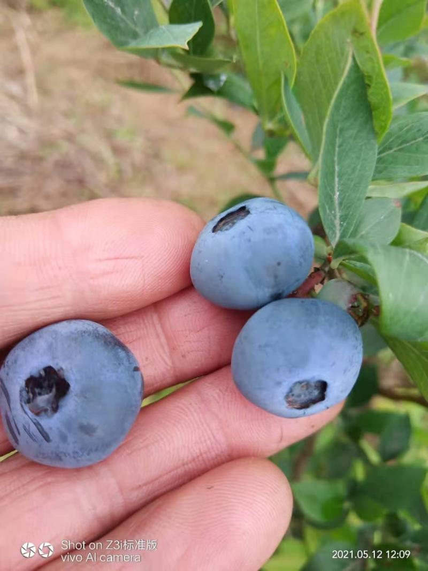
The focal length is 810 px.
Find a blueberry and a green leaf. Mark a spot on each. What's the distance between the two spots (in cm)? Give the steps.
Blueberry: pixel (298, 356), depth ≈ 11.7 cm
Green leaf: pixel (346, 157), depth ≈ 11.1 cm
Difference in the image plane ≈ 2.8 cm
Depth difference = 11.7 - 11.1 = 0.6 cm
Distance = √(difference in the image plane² + depth difference²) = √(2.8² + 0.6²) = 2.9 cm
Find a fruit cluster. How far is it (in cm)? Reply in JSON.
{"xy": [283, 328], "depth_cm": 11.8}
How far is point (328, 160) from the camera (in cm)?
11.1
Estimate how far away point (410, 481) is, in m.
0.149
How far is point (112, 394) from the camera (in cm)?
13.2
